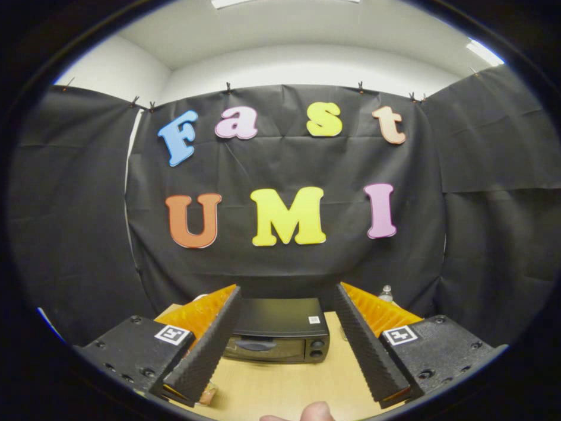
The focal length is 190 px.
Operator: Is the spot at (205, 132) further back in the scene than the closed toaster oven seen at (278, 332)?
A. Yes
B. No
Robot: A. Yes
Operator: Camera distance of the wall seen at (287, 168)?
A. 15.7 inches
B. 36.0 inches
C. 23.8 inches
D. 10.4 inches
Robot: B. 36.0 inches
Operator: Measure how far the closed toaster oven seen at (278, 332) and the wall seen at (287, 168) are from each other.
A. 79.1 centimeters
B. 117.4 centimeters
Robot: A. 79.1 centimeters
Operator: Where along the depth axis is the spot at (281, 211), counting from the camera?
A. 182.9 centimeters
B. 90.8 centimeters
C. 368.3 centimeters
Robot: B. 90.8 centimeters
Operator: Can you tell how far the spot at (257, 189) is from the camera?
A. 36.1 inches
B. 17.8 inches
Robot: A. 36.1 inches
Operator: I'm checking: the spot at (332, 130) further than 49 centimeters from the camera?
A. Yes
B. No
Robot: A. Yes
